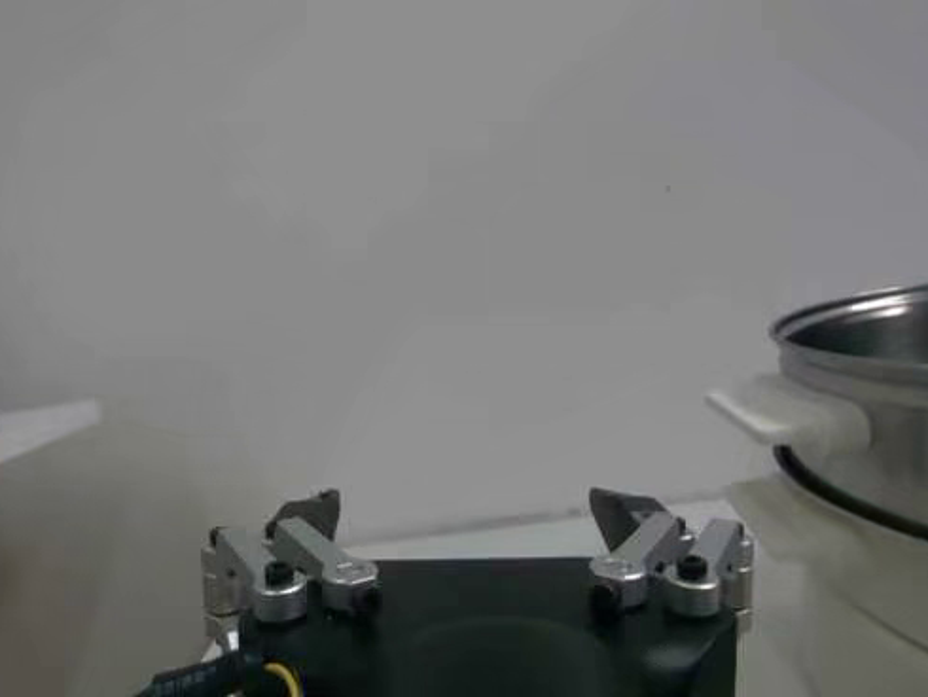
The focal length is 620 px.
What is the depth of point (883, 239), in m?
0.60
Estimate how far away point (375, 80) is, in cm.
61.2
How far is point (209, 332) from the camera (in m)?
0.66
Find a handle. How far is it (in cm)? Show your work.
Position in the image: (788, 415)
Edges: (719, 390), (868, 445)
Apparent size = sqrt((868 - 719)**2 + (445 - 390)**2) = 159 px
Physical size ~ 7.9 cm
Depth = focal length * physical size / apparent size = 620 * 7.9 / 159 = 30.8 cm
